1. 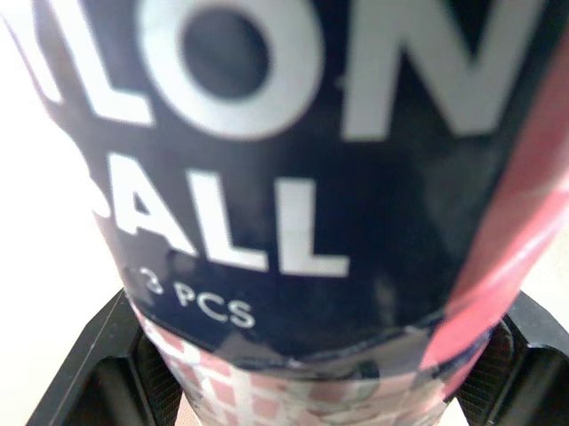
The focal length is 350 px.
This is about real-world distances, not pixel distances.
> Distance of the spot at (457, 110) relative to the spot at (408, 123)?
0.5 centimeters
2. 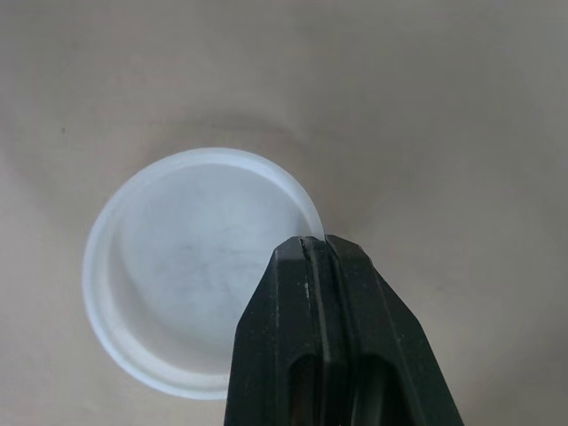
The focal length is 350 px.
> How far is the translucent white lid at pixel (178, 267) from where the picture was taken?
10.5 centimeters
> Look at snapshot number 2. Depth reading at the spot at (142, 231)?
9.9 centimeters
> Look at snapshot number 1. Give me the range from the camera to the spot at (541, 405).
6.1 centimeters
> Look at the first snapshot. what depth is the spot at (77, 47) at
3.5 centimeters
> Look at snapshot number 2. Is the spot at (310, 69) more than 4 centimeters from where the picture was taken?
Yes
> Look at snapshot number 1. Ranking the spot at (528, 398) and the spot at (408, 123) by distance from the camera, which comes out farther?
The spot at (528, 398)
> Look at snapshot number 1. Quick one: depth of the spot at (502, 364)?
6.1 centimeters
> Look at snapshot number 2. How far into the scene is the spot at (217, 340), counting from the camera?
10.7 centimeters
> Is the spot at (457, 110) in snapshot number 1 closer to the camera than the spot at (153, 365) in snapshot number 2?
Yes
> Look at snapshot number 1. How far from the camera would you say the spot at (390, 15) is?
2.9 centimeters
